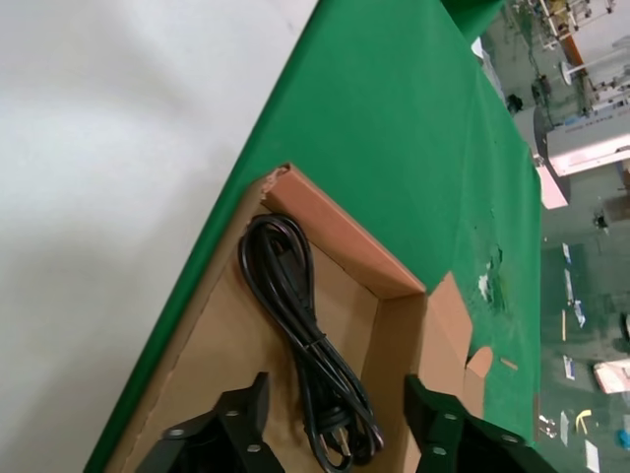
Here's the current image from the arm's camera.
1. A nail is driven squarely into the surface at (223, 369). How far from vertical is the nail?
~1 degree
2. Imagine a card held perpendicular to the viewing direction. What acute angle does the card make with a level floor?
~46 degrees
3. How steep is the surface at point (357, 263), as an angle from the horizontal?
~87 degrees
